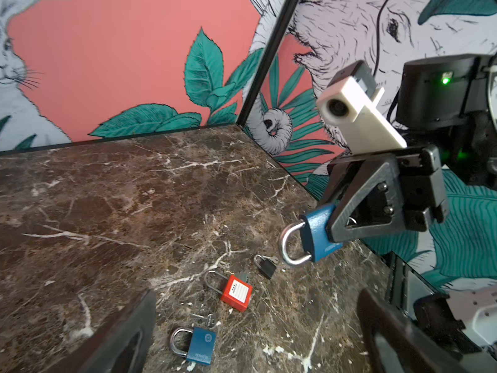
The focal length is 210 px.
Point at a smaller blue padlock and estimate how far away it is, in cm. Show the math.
Location: (199, 354)
Endpoints: (170, 338), (213, 349)
Size in the image = √((213 − 170)² + (349 − 338)²) = 44 px
True size ≈ 6.3 cm
Depth = focal length × true size ÷ size in the image = 210 × 6.3 ÷ 44 = 30.1 cm
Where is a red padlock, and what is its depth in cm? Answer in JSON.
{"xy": [236, 293], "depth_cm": 36.3}
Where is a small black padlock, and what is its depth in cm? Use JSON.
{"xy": [267, 263], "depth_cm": 44.3}
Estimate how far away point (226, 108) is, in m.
0.813
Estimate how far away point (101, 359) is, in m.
0.063
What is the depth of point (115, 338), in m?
0.068
